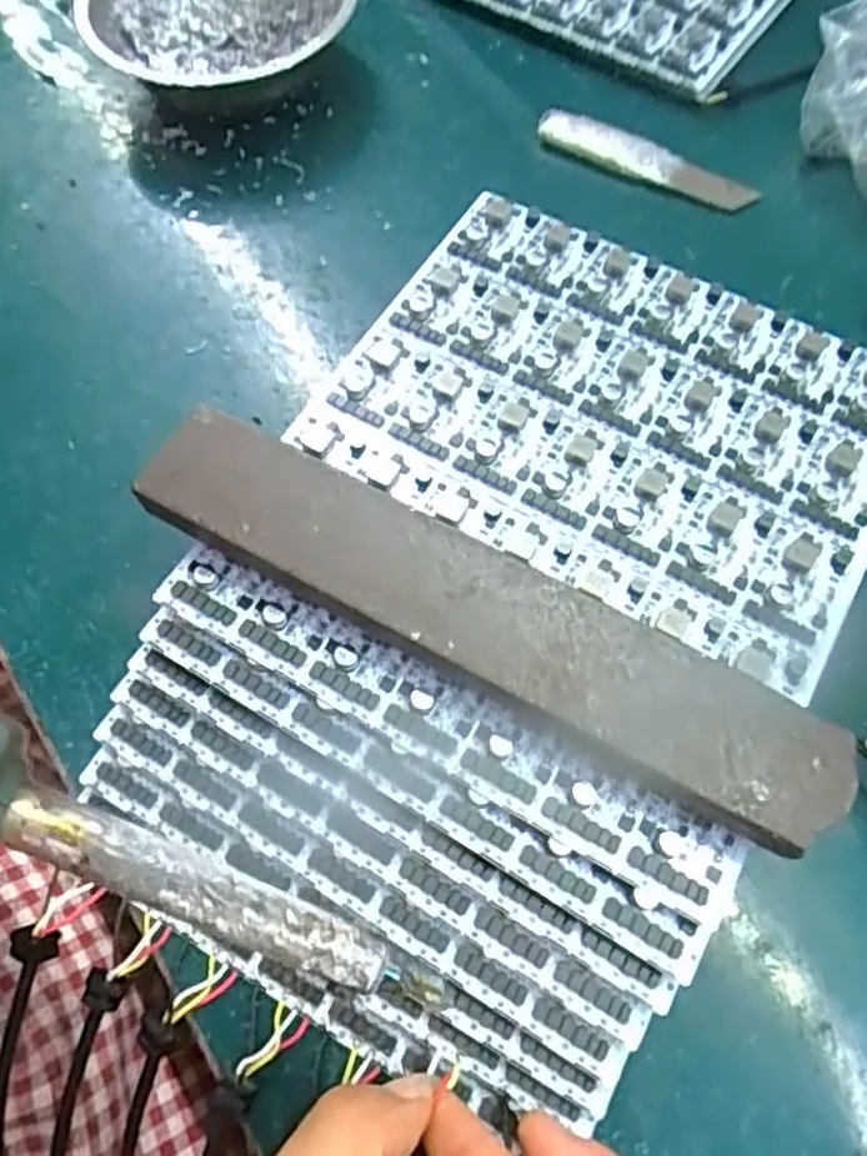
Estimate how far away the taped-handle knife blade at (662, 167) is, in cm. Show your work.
Endpoints: (539, 119), (754, 203)
Physical size ≈ 10.6 cm
Apparent size = √((754 − 539)² + (203 − 119)²) = 231 px
Focal length ≈ 790 px
Distance = focal length × physical size ÷ apparent size = 790 × 10.6 ÷ 231 = 36.3 cm
